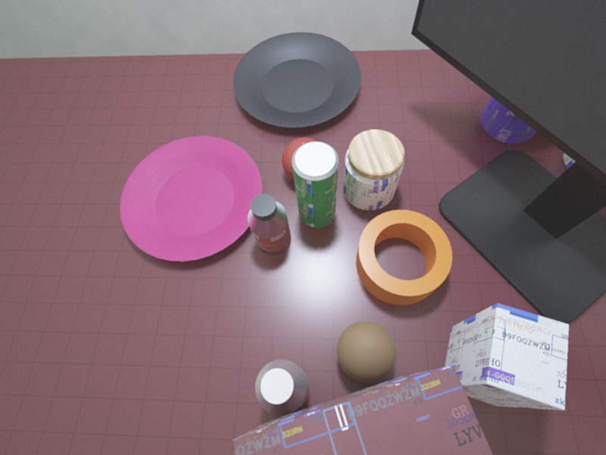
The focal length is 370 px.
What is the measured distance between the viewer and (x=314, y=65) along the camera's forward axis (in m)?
0.65

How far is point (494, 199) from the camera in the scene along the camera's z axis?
516mm

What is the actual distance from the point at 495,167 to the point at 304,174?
313 millimetres

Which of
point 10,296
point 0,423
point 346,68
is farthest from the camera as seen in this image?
point 346,68

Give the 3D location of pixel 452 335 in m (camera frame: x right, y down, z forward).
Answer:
(0.181, 0.131, 0.443)

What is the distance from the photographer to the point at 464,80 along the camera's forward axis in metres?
0.62

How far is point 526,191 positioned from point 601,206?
11.7 cm

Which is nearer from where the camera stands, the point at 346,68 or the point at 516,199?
the point at 516,199

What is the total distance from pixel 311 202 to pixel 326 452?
27.9 centimetres

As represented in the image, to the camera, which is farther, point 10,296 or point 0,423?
point 10,296

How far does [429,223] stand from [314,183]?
0.17 meters

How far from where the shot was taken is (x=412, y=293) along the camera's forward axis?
0.43m

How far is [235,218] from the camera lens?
525mm

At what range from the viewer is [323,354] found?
1.481 ft

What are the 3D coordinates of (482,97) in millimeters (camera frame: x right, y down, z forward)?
(298, -216, 606)

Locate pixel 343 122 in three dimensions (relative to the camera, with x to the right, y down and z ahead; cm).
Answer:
(6.6, -17.2, 59.9)

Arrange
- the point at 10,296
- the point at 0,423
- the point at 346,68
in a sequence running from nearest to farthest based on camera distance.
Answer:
the point at 0,423 → the point at 10,296 → the point at 346,68

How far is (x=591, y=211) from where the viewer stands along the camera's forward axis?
42.0 centimetres

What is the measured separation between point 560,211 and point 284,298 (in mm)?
365

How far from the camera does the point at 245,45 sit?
36.63 inches

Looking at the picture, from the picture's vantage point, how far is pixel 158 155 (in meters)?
0.57

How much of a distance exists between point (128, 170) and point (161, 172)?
0.203 ft

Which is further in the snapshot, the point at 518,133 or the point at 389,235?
the point at 518,133
